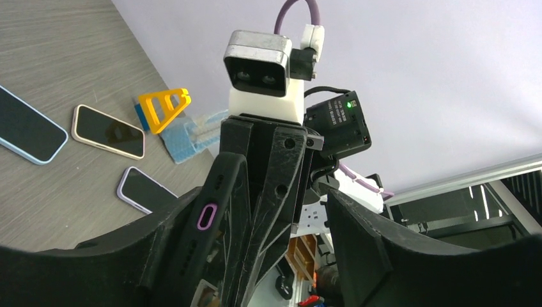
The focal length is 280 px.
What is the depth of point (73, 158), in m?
0.489
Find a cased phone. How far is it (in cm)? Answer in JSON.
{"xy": [140, 191], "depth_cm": 58.3}
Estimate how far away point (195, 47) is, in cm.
76.4
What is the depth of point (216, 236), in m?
0.095
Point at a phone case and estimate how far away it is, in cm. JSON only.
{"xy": [10, 146], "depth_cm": 40.6}
